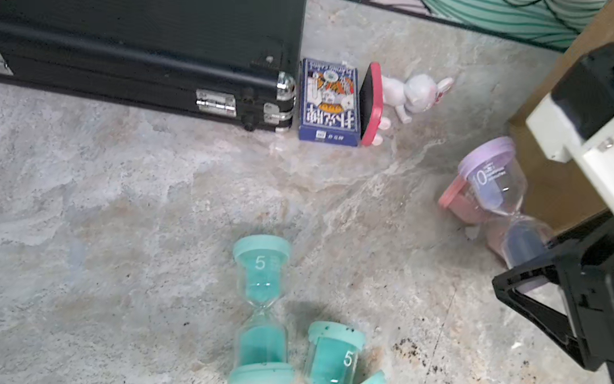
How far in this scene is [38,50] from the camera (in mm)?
353

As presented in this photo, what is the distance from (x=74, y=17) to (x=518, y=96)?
1.540 feet

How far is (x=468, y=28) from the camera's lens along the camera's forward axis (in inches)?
22.42

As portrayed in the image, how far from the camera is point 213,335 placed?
302mm

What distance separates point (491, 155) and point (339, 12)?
1.017 feet

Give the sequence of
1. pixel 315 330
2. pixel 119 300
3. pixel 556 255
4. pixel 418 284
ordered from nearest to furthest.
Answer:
pixel 556 255
pixel 315 330
pixel 119 300
pixel 418 284

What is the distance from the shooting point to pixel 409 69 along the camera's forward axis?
47.4 cm

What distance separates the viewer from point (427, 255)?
1.141ft

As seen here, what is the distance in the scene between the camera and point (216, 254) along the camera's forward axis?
0.333 metres

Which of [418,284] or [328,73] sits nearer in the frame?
[418,284]

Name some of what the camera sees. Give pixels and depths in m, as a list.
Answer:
- blue card pack (328, 107): 0.399 m

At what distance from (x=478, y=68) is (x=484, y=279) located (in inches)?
11.27

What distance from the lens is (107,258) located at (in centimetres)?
32.5

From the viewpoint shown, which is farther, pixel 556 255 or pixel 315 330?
pixel 315 330

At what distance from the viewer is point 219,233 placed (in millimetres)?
343

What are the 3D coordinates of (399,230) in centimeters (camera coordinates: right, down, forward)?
(9.0, 3.5, 35.8)

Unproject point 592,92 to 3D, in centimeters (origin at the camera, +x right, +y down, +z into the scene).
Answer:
(12.9, -4.3, 15.5)

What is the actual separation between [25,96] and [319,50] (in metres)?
0.271
